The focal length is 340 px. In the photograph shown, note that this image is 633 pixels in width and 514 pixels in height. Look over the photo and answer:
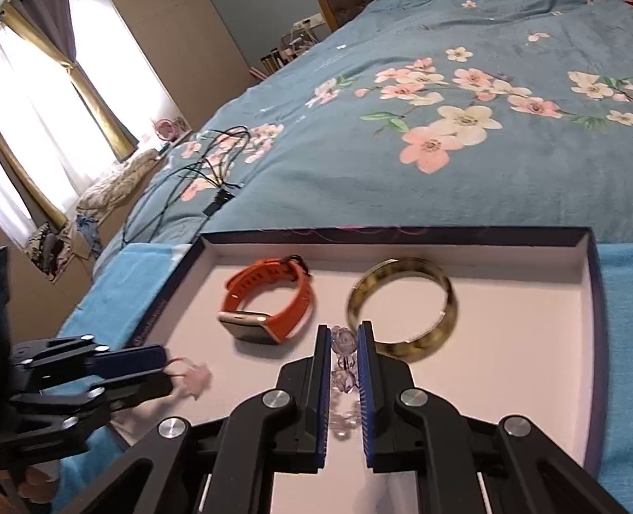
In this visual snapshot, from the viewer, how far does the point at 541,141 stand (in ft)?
1.02

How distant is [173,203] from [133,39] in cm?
192.4

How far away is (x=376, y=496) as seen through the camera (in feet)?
0.40

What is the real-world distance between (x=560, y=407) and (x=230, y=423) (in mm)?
134

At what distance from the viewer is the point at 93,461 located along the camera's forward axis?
0.20 meters

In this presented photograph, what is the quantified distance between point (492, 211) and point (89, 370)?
14.41 inches

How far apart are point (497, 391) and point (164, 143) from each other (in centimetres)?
261.2

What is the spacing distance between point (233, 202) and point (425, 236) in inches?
16.12

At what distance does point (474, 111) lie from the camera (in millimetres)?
391

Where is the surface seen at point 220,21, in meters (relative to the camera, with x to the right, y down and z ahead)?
(-0.846, -1.954, 2.213)

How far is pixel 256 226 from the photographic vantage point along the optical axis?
0.45 meters

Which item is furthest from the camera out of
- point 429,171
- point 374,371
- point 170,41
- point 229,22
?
point 229,22

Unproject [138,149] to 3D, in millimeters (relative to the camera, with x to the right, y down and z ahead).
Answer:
(-1352, -794, 2175)

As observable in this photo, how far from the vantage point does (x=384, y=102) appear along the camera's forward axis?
474 mm

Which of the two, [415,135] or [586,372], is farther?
[415,135]

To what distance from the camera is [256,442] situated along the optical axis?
0.06 meters

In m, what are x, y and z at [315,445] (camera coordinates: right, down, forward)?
(-0.001, 0.042, 0.066)

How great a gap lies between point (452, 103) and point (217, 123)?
90.2cm

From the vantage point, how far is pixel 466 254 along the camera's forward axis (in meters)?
0.17

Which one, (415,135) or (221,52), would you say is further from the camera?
(221,52)

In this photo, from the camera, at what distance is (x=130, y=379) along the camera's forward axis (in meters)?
0.16

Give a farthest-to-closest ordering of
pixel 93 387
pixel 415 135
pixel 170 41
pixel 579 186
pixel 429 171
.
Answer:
pixel 170 41 → pixel 415 135 → pixel 429 171 → pixel 579 186 → pixel 93 387

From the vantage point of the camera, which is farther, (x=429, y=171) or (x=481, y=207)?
(x=429, y=171)
